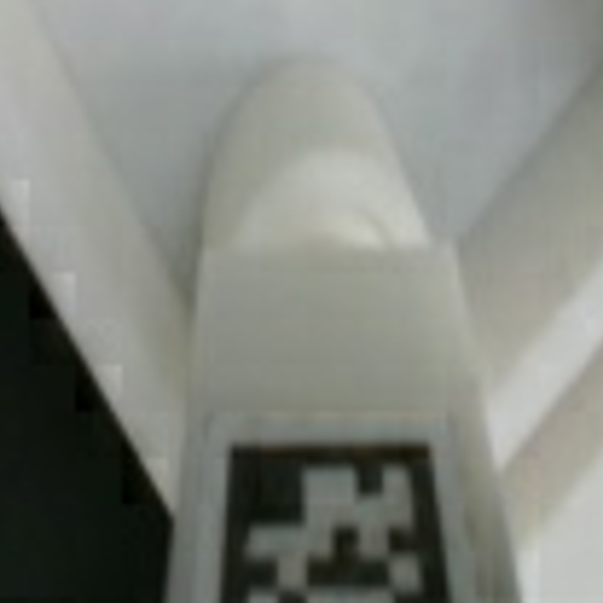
[request] How far back from the lens is point (x=484, y=229)? Measure in metres. Format: JSON
[reply] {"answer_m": 0.157}
[request] Camera distance of the leg @ (x=310, y=136)? Measure in metres. Format: JSON
[reply] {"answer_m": 0.137}
[request] depth from camera for point (x=350, y=205)
Measure in metres. Format: JSON
[reply] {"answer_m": 0.131}
[request] In this image, is point (x=524, y=536) over 0.07 m away from the camera? Format: JSON
[reply] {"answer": true}
[request] Point (x=507, y=466) — depth? Measure in metres. Format: JSON
[reply] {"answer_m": 0.143}
